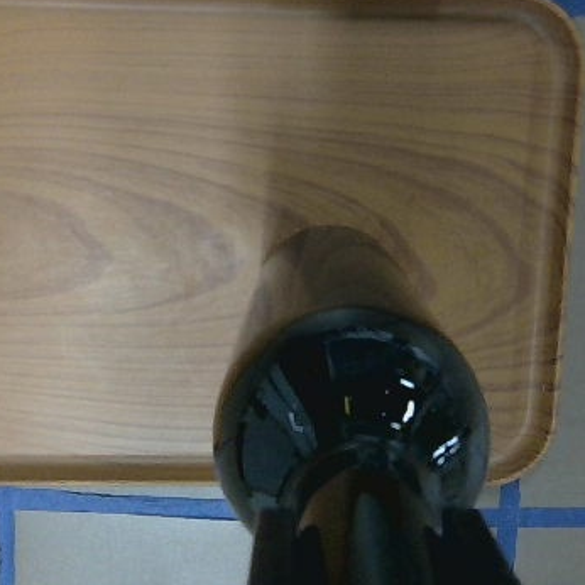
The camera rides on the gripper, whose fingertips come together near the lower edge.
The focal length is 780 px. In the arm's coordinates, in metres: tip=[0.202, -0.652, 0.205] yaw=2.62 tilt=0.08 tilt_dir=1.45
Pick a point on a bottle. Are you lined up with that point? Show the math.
Bottle: pixel (355, 418)
Spot straight below the gripper: (323, 324)
Gap right in the picture ≈ 0.000 m
Gap up in the picture ≈ 0.021 m (measured parallel to the ground, though from here the point appears below the landing spot)
Picture right, in the arm's axes = (cos(yaw), sin(yaw)) = (cos(2.62), sin(2.62)) = (-0.867, 0.498)
Picture up, in the arm's axes = (-sin(yaw), cos(yaw)) = (-0.498, -0.867)
Move = gap right × picture right + gap up × picture up = 0.000 × (-0.867, 0.498) + 0.021 × (-0.498, -0.867) = (-0.010, -0.018) m
Goal = tip + move = (0.202, -0.652) + (-0.010, -0.018) = (0.192, -0.670) m
Distance to move = √((-0.010)² + (-0.018)²) = 0.021 m
Lined up (within 0.02 m)? 0.021 ≥ 0.02, so no
